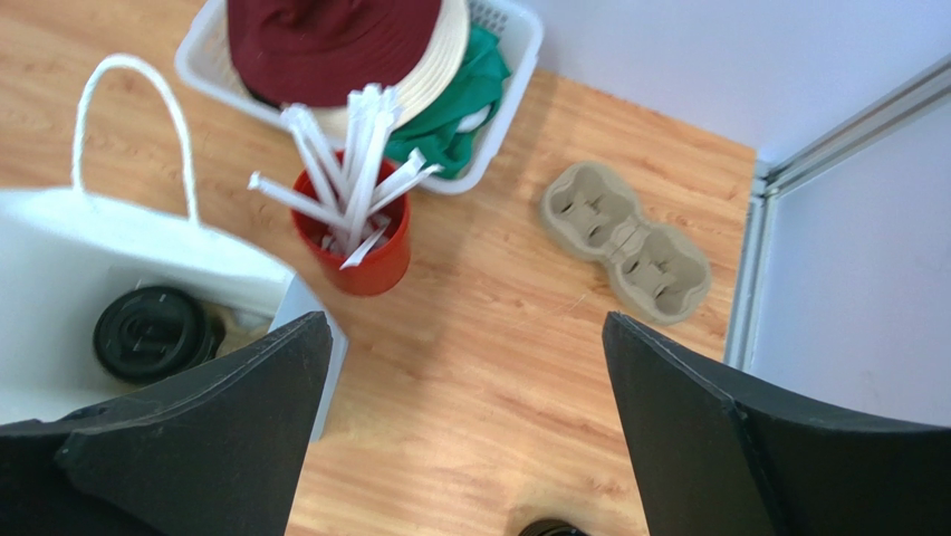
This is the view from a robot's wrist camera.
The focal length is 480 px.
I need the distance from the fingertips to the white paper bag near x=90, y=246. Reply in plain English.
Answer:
The fingertips are 32.6 centimetres from the white paper bag near x=90, y=246.
